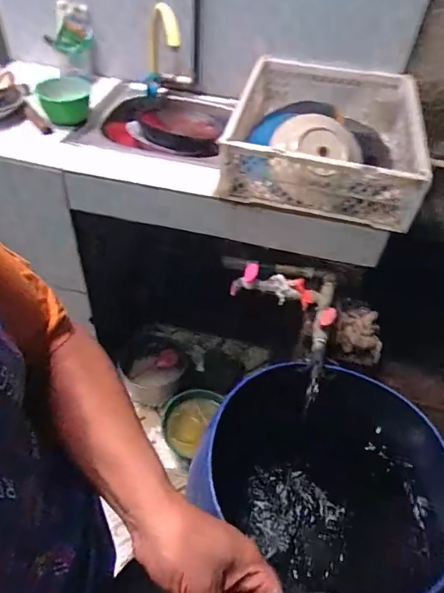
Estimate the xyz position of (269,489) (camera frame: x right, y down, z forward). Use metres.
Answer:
(0.101, 0.416, 0.961)

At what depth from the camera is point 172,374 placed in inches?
63.74

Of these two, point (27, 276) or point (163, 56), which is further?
point (163, 56)

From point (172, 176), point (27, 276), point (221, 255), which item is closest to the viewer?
point (27, 276)

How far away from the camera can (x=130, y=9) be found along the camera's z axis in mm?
1171

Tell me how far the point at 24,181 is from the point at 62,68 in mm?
451

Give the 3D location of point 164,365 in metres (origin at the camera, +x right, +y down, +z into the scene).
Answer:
(-0.208, 0.251, 1.627)

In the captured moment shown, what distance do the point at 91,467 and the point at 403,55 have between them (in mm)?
1357

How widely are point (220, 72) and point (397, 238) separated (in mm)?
825

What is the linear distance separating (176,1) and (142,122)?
302 mm

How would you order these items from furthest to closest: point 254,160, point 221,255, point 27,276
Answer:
1. point 221,255
2. point 254,160
3. point 27,276

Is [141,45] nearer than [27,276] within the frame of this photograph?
No

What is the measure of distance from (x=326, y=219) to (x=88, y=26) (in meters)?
0.850

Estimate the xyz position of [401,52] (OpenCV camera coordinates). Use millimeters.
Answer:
(505, -685, 1252)

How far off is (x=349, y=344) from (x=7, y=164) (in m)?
0.855

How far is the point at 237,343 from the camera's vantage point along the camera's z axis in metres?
1.819

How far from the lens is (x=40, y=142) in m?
1.073

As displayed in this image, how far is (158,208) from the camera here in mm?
1018

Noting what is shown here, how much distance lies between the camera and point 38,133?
3.568 ft

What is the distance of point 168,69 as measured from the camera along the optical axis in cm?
123.0

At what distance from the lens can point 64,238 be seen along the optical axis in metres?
1.088

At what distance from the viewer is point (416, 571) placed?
0.949 metres
